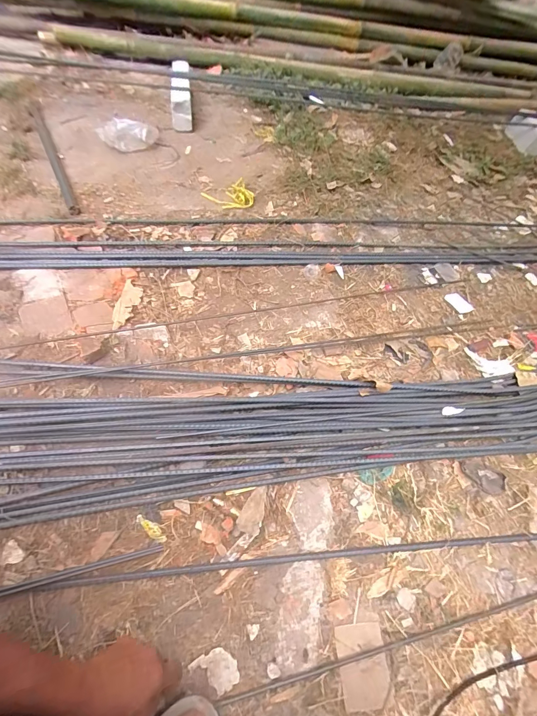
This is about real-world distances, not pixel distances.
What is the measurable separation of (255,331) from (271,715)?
66.0 centimetres

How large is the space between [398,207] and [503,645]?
1.189 m

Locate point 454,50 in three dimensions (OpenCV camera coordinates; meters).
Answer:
(1.129, -1.865, 2.020)

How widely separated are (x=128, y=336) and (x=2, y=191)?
527 millimetres

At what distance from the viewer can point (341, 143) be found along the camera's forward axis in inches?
53.85

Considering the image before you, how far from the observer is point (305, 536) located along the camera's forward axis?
1.937ft

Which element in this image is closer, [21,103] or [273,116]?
[21,103]

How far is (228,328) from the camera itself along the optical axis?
0.803 meters

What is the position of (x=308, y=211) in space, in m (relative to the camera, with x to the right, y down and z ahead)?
(0.126, -0.460, 1.048)

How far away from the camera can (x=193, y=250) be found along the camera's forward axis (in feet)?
2.836

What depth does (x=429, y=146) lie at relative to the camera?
1.504m

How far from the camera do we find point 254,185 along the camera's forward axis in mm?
1062

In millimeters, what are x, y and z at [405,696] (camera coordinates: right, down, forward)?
(203, 499, 492)

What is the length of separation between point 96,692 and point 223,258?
81.3 centimetres

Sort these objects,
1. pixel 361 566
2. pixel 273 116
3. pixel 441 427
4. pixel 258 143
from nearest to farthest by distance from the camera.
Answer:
1. pixel 361 566
2. pixel 441 427
3. pixel 258 143
4. pixel 273 116

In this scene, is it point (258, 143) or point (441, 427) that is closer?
point (441, 427)

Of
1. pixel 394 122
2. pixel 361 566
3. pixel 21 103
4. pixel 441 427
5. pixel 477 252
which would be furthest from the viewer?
pixel 394 122

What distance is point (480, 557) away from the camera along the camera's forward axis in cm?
60.4

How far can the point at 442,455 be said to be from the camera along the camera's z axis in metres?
0.693

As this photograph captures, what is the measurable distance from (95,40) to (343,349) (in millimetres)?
1406

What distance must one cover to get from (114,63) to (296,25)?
1.177 m

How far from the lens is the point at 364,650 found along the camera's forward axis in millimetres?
515

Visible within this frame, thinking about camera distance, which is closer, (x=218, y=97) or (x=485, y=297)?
(x=485, y=297)
